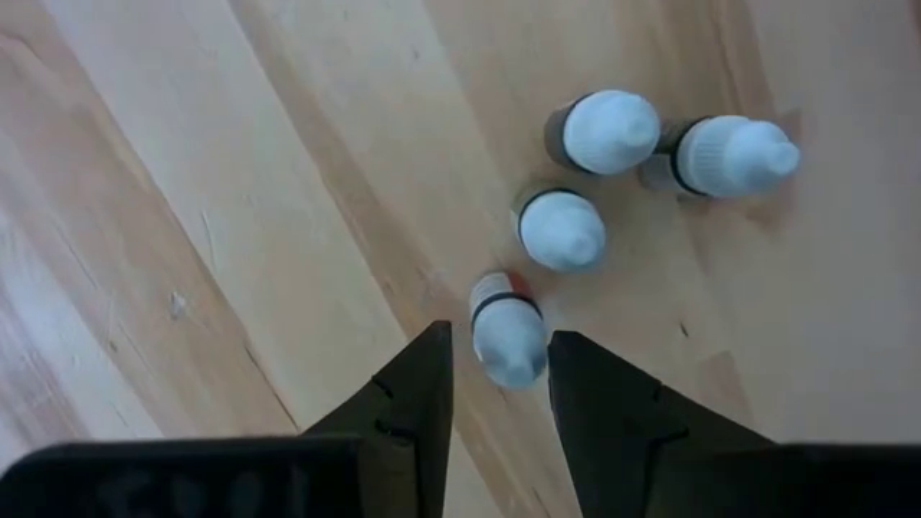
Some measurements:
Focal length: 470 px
(1) What is the full left/right, up/down, forward/back move of the jaws toward the small bottle at (727, 156)? Round it.
Solution: 4 centimeters right, 4 centimeters up and 0 centimeters back in the gripper frame.
(2) The white cap at (612, 128) is to the right of the end effector, true?
Solution: Yep
